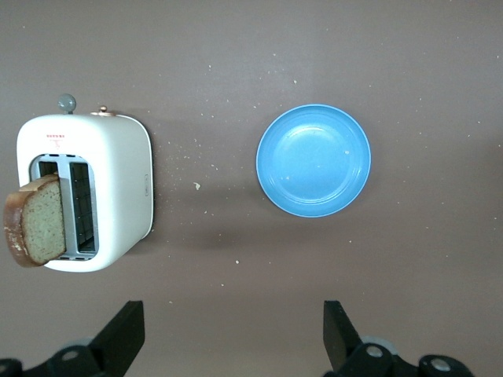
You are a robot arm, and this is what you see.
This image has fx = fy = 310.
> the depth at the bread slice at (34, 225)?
around 36.4 centimeters
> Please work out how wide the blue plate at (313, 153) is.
around 19.8 centimeters
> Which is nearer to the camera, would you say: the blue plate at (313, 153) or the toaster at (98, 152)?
the toaster
